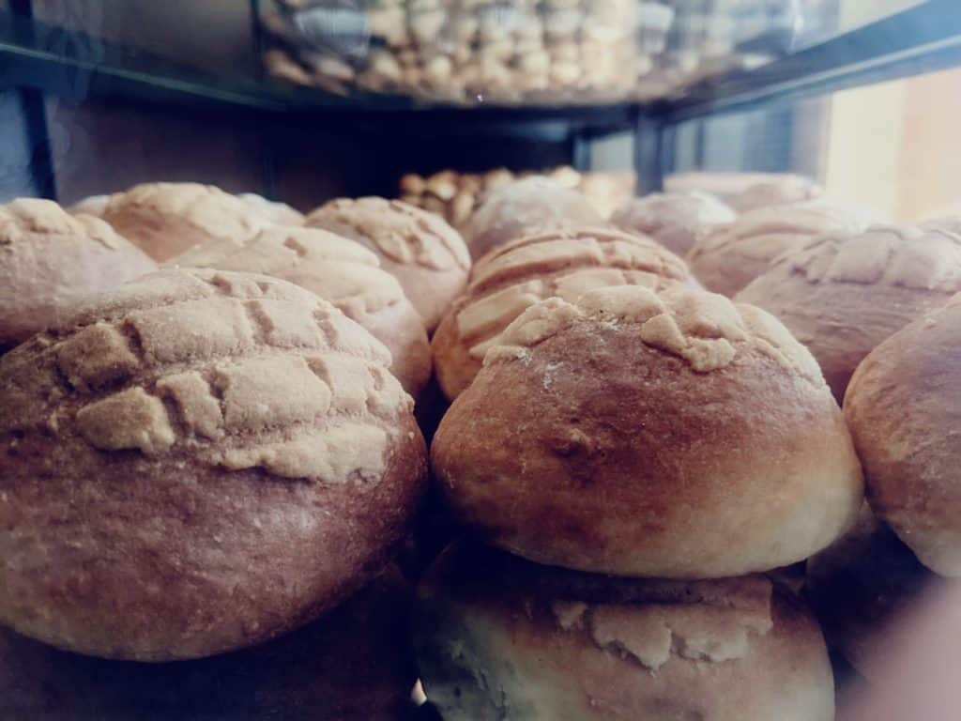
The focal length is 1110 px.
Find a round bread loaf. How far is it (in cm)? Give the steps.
Location: (649, 439)
Opposite edges: (442, 425), (854, 456)
Apparent span = √((854 − 442)² + (456 − 425)²) = 413 px
Real span ≈ 11.7 cm
Distance = focal length × real span / apparent span = 1110 × 11.7 / 413 = 31.4 cm
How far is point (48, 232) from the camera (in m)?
0.400
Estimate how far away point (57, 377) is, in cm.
30.6
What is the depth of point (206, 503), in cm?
29.3
